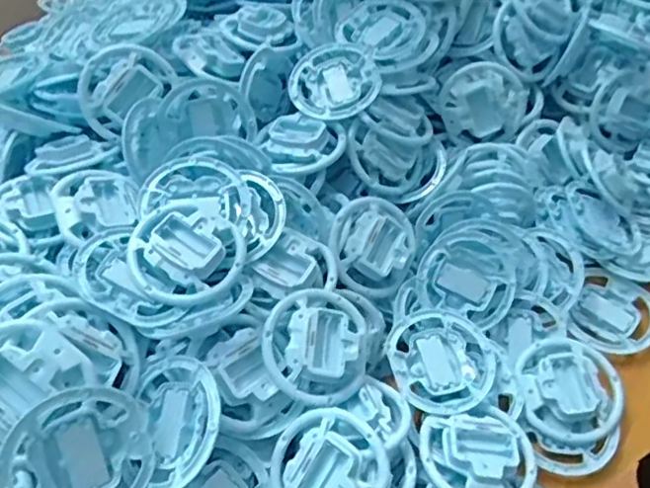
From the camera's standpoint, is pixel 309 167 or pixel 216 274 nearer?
pixel 216 274

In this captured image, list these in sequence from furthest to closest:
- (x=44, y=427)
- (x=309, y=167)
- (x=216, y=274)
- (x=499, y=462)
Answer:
(x=309, y=167) > (x=216, y=274) > (x=499, y=462) > (x=44, y=427)

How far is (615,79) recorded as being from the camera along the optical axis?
717mm

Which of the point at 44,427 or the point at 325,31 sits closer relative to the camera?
the point at 44,427

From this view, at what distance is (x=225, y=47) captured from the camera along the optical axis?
0.690 meters

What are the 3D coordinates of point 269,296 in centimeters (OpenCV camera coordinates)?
(-5.3, 5.0, 55.3)

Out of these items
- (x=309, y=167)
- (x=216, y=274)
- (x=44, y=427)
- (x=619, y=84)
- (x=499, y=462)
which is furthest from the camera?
(x=619, y=84)

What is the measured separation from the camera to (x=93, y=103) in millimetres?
611

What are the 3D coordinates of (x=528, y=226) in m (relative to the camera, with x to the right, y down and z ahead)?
(0.236, -0.020, 0.679)

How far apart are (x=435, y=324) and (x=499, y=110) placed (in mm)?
276

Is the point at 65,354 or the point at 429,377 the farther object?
the point at 429,377

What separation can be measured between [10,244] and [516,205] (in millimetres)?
520

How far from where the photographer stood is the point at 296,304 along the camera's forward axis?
1.757 feet

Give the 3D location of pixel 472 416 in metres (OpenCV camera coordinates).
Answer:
(0.136, 0.158, 0.538)

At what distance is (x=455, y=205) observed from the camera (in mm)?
636

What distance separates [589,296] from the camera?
0.658m

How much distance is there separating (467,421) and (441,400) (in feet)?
0.111

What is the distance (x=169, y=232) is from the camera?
52.8 centimetres

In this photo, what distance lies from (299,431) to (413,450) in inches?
4.06

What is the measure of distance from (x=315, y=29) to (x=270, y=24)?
0.056 metres

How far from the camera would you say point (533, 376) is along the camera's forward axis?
580mm

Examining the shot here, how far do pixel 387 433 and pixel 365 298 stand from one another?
14.2cm

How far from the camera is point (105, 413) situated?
0.433 meters
